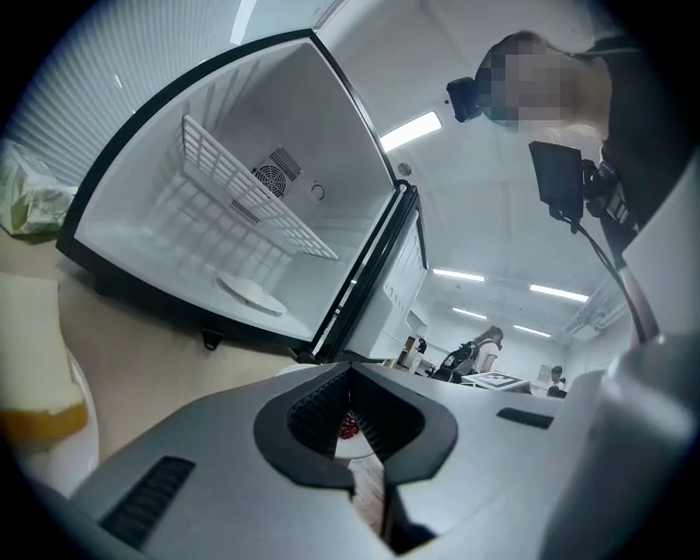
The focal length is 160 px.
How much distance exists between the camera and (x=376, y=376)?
8.5 centimetres

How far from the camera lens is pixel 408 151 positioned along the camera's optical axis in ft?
7.286

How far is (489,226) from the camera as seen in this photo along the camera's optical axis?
8.447 ft

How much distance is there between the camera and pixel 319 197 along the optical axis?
18.51 inches

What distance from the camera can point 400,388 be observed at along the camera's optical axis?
0.071m

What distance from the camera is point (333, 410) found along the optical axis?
0.084m

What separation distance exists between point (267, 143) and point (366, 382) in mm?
503

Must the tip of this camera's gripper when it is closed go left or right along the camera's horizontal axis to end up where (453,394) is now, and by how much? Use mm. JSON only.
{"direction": "right", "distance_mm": 41}

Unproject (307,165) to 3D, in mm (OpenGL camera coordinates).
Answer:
(-119, 332, -405)

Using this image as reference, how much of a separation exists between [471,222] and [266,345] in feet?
12.404

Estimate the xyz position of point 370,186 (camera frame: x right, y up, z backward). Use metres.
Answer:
(0.053, 0.256, -0.402)

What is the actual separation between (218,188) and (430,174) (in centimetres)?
317.2

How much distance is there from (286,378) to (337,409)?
39mm

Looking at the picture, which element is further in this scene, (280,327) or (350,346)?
(350,346)

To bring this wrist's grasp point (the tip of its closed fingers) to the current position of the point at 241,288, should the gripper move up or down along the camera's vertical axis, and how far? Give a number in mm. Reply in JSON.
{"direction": "up", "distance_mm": 43}

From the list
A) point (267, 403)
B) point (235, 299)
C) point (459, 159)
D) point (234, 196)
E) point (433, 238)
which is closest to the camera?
point (267, 403)

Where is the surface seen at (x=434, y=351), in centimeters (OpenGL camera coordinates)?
(309.1, -253.2, -540.7)

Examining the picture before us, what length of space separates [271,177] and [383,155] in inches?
10.58

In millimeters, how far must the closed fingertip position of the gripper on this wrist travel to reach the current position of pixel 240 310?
202

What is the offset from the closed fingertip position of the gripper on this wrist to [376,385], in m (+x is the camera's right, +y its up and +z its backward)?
(0.006, -0.001, 0.032)

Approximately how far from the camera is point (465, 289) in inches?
175.55

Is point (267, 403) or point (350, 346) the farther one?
point (350, 346)

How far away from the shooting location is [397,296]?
511 mm

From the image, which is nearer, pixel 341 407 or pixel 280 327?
pixel 341 407

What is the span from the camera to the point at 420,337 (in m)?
5.900

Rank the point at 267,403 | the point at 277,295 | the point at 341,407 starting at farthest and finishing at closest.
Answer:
the point at 277,295, the point at 341,407, the point at 267,403

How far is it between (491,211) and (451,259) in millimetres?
1700
